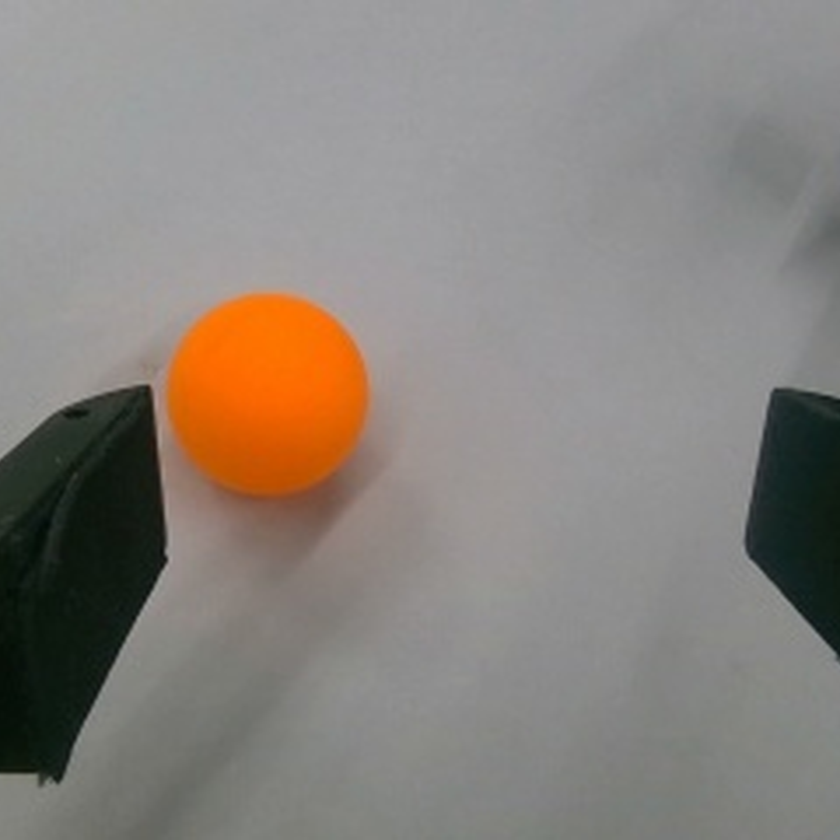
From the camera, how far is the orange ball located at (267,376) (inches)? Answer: 6 in
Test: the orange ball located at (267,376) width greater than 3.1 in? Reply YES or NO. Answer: NO
